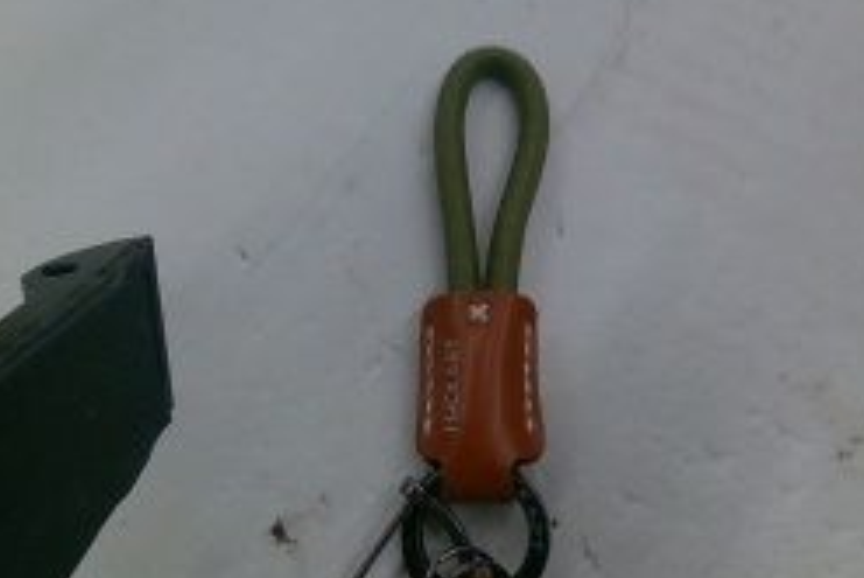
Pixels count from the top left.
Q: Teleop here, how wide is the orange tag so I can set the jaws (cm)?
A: roughly 2.2 cm
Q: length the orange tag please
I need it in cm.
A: It's about 3.9 cm long.
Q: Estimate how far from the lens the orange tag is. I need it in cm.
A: It's 14.2 cm away.
